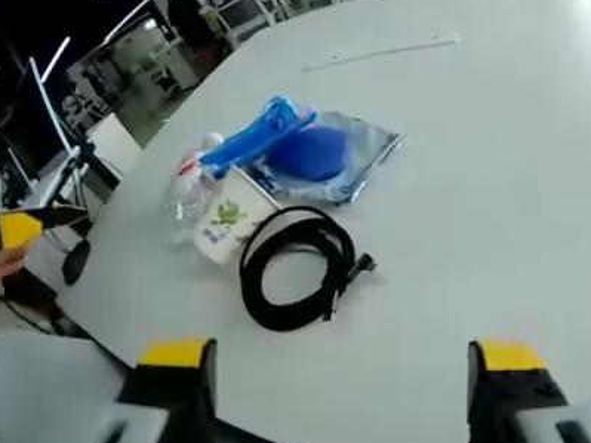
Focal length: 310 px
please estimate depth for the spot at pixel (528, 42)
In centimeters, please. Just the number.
33.0
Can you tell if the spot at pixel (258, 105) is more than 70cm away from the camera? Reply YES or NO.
NO
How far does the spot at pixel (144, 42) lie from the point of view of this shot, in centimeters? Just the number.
438.0
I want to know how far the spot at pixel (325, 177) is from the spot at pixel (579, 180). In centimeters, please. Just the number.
25.7
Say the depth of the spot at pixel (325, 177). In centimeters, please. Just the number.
32.5
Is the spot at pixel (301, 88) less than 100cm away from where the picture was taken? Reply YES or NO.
YES
